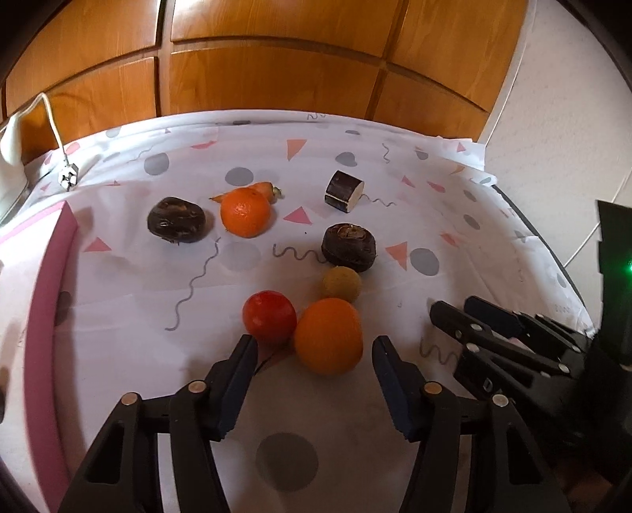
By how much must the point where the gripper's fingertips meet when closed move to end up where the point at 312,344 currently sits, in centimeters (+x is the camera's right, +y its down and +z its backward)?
(0.0, -0.3, 2.2)

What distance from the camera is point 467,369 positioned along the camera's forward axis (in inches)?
3.44

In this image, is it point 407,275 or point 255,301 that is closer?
point 255,301

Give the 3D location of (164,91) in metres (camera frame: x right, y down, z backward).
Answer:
(-0.239, -0.295, -0.248)

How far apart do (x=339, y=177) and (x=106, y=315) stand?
0.718 ft

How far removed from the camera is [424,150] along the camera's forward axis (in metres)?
0.42

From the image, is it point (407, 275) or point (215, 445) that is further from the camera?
point (407, 275)

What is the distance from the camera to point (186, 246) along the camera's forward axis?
0.543 feet

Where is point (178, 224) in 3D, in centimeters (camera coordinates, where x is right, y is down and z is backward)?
(-9.4, -3.5, -14.8)

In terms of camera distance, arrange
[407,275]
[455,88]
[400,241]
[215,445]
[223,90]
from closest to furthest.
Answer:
1. [215,445]
2. [407,275]
3. [400,241]
4. [223,90]
5. [455,88]

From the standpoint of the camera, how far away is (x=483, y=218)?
0.30 meters

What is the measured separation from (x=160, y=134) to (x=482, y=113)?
2.444 ft

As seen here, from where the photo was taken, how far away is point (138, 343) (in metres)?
0.11

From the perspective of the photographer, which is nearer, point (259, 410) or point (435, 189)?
point (259, 410)

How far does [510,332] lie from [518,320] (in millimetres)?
11

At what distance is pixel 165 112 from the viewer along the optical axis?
0.911ft

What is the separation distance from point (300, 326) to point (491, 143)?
737 mm

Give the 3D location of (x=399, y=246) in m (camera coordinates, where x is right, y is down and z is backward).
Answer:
(0.078, -0.027, -0.211)

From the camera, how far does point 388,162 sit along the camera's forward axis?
12.12 inches

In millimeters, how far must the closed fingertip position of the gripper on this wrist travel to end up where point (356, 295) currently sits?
42

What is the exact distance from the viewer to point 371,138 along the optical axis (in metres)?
0.37

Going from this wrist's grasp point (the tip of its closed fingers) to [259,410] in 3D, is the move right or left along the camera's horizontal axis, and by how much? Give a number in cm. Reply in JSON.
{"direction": "left", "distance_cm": 2.7}

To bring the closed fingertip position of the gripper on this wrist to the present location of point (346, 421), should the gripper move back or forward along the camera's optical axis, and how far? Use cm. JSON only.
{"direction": "back", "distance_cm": 2.0}

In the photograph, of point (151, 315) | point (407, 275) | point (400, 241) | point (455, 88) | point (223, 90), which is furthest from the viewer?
point (455, 88)

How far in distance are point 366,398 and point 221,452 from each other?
0.08 m

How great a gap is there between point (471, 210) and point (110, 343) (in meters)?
0.44

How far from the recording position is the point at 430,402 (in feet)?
0.21
